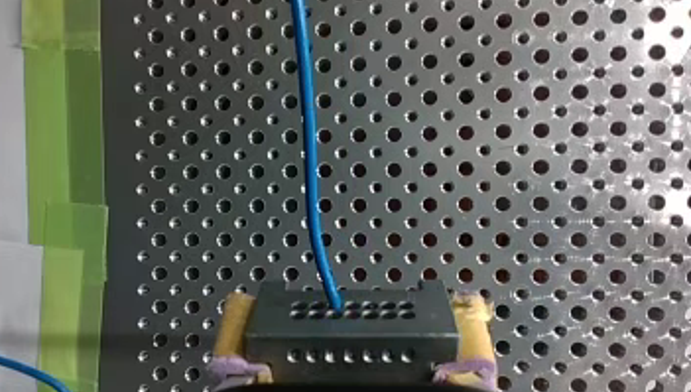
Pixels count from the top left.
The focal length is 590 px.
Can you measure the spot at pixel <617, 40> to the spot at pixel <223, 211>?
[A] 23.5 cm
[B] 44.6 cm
A
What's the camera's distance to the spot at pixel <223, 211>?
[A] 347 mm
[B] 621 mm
A
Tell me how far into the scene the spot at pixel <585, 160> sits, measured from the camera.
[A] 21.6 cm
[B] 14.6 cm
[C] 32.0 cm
C
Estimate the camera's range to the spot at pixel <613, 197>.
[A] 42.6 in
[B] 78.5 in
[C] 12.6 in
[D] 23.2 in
C
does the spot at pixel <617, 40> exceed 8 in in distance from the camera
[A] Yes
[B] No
A
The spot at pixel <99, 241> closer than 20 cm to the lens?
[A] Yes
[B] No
B
